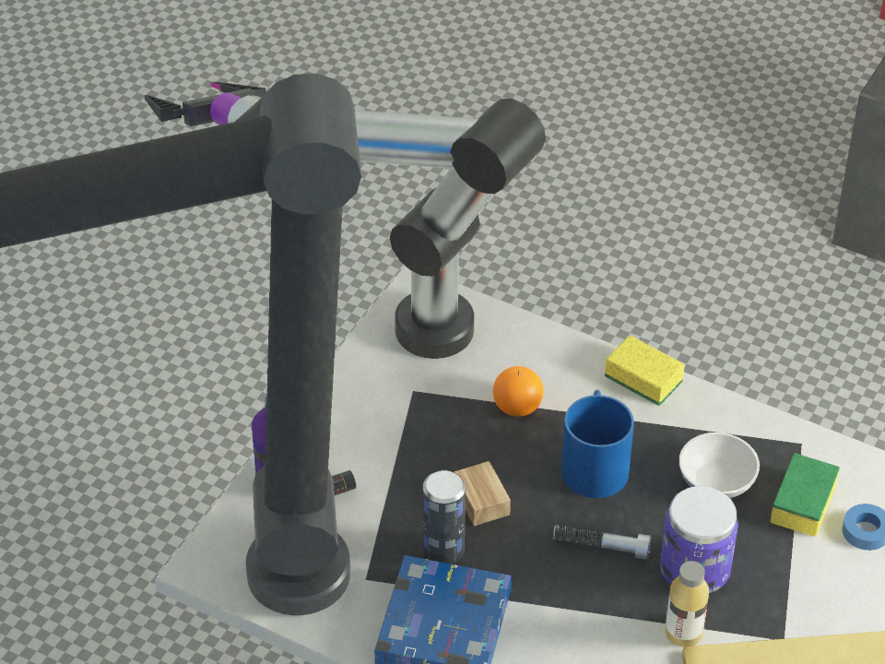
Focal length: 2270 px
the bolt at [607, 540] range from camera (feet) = 9.5
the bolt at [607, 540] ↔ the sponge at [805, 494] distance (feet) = 0.9
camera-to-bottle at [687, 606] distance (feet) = 9.0
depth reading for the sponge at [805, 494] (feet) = 9.6
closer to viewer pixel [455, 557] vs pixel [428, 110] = pixel [455, 557]
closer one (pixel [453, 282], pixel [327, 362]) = pixel [327, 362]
